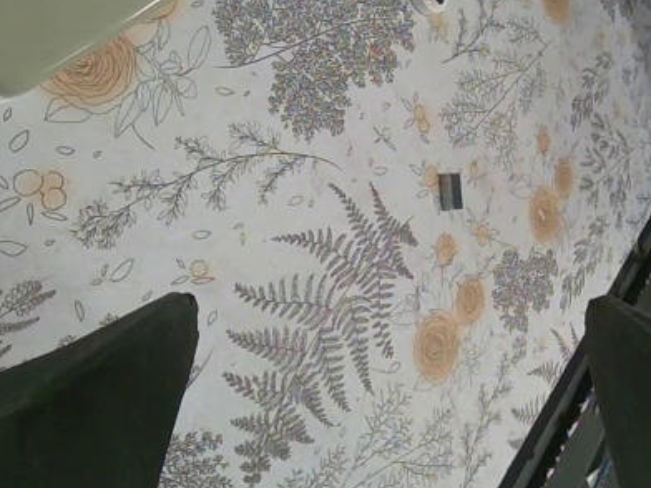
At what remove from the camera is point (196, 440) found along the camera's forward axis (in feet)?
0.894

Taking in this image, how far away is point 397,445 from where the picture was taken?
0.350 m

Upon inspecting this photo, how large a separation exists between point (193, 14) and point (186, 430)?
17.1 centimetres

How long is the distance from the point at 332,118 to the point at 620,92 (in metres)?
0.346

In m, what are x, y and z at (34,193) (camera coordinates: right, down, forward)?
(-0.100, -0.018, 0.234)

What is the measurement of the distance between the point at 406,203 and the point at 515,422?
17.8 cm

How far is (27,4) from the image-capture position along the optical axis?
192mm

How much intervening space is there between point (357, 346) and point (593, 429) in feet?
0.888

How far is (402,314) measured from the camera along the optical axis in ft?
1.161

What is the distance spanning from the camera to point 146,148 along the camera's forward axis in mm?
260

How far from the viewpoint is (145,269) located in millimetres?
259

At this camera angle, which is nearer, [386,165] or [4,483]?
[4,483]

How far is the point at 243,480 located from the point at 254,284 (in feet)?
0.277

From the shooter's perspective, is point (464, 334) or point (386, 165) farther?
point (464, 334)

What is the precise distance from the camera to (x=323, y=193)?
31.8cm

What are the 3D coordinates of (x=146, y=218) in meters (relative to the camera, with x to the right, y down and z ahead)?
(-0.068, -0.010, 0.260)

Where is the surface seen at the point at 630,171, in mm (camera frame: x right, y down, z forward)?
(274, -65, 553)

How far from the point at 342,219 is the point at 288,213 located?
34 millimetres

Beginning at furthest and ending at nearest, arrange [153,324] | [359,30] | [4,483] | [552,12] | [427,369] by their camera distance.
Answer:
[552,12] → [427,369] → [359,30] → [153,324] → [4,483]

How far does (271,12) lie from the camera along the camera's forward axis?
0.299 meters

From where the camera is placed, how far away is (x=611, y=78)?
53.3 centimetres

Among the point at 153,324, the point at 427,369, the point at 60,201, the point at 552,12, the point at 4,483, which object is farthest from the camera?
the point at 552,12

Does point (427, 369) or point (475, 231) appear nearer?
point (427, 369)
